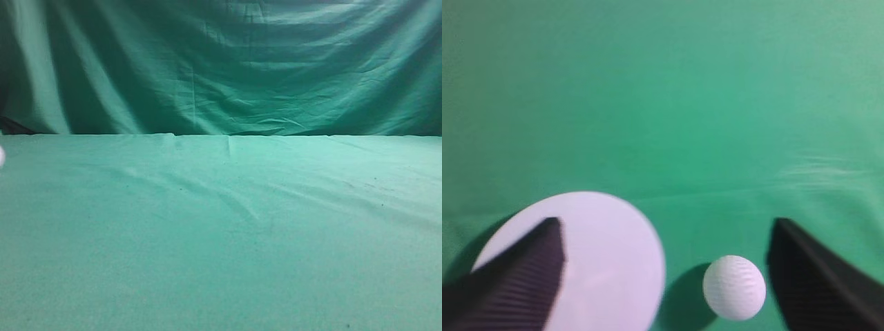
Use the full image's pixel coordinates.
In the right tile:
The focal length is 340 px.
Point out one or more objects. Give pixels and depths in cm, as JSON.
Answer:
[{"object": "flat white plate", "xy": [615, 261], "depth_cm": 21.4}, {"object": "white dimpled ball", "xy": [734, 288], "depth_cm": 20.7}, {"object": "green table cloth", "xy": [705, 117], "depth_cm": 23.3}]

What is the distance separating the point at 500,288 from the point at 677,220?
16.2 centimetres

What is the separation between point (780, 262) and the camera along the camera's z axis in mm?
104

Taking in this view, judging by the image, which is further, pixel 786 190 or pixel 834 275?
pixel 786 190

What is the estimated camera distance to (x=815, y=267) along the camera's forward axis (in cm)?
8.6

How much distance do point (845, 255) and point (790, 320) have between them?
18.3 cm

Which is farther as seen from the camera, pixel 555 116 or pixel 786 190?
pixel 786 190

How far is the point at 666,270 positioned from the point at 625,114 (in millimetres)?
106

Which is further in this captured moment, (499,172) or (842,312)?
(499,172)

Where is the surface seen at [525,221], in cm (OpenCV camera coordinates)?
(-7.9, 3.9, 19.7)

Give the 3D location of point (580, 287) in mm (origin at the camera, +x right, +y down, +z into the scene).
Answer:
(-50, 81, 208)

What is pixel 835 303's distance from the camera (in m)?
0.075

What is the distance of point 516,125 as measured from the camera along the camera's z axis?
20.9 centimetres

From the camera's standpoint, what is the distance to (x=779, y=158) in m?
0.243

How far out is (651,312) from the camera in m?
0.220

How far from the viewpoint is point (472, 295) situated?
0.070 meters

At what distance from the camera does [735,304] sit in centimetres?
20.6

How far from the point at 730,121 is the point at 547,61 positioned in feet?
0.415
